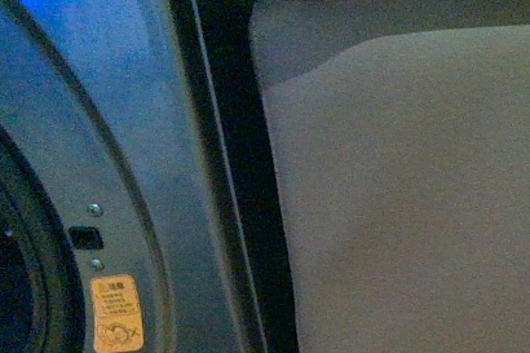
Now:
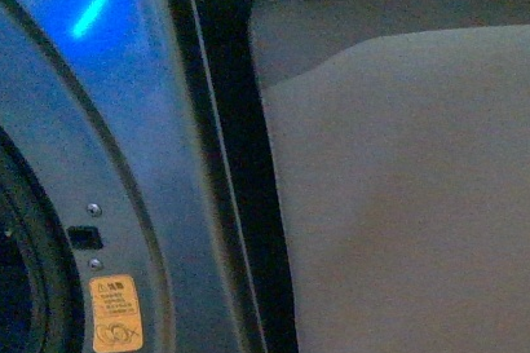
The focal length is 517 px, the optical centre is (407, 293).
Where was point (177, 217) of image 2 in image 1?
[178, 218]
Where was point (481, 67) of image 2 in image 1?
[483, 67]
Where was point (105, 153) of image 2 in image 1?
[105, 153]
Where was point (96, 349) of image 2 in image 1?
[97, 350]
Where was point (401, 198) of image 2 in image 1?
[402, 198]
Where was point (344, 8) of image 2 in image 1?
[345, 8]
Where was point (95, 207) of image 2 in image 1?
[96, 207]
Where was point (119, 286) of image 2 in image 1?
[120, 286]
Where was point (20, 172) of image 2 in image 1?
[20, 172]
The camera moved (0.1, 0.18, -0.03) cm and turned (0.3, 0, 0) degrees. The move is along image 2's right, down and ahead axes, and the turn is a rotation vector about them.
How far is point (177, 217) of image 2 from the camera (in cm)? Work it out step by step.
Same point in image 1: (178, 218)
Lens distortion: small
Without the rotation = (178, 218) rotated by (-0.3, 0, 0) degrees = (178, 221)
Shift in y = 221 - 217 = 4 px, too small to triangulate
Estimated depth ~ 30.5 cm
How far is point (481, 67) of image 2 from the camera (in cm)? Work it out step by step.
Same point in image 1: (483, 67)
Lens distortion: small
Without the rotation = (483, 67) rotated by (-0.3, 0, 0) degrees = (483, 70)
Shift in y = 70 - 67 = 3 px, too small to triangulate
Estimated depth ~ 27.4 cm
